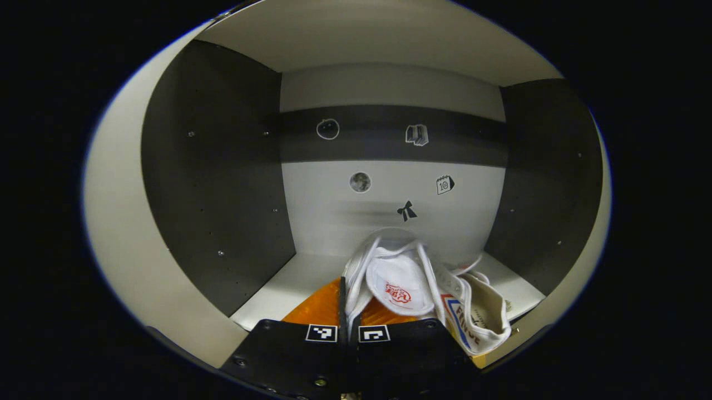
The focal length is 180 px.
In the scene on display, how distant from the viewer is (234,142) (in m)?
0.186

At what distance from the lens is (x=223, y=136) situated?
16.3 cm

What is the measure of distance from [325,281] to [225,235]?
17.6 cm

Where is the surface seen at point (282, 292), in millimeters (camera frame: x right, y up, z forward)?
(-111, -155, 219)

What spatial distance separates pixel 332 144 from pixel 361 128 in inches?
2.45

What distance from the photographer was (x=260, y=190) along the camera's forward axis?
258mm

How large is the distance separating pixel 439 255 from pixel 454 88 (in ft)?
1.377

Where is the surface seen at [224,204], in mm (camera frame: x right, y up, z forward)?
(-162, -3, 177)

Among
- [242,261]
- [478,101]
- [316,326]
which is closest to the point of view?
[316,326]

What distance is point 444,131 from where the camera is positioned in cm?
28.2

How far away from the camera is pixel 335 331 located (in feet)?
0.206

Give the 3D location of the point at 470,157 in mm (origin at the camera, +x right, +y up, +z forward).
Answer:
(233, 102, 295)

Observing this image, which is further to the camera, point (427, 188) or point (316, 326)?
point (427, 188)

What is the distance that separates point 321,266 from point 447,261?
0.872 feet

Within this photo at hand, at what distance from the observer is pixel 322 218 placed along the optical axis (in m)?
0.358

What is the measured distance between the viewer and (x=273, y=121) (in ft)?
0.888

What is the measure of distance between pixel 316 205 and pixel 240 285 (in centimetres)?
22.2

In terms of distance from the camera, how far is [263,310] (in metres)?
0.169

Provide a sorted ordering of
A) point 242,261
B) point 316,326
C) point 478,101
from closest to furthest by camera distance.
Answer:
point 316,326, point 242,261, point 478,101

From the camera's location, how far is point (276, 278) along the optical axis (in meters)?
0.265

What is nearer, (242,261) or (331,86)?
(242,261)

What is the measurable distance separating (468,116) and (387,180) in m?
0.231

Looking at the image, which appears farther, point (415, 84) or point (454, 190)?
point (454, 190)
